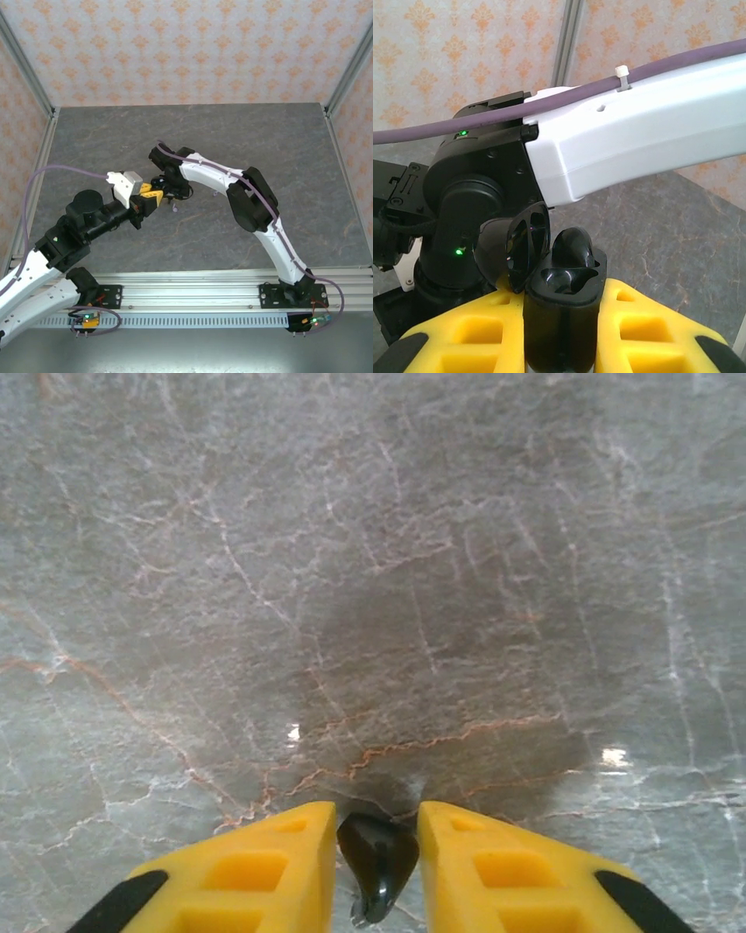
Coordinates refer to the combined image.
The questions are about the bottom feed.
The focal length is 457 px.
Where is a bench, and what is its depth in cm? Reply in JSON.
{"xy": [410, 549], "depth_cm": 7.2}
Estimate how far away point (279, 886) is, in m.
0.060
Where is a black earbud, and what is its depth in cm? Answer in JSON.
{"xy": [375, 869], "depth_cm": 8.6}
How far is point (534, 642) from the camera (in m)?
0.074
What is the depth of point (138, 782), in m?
0.104
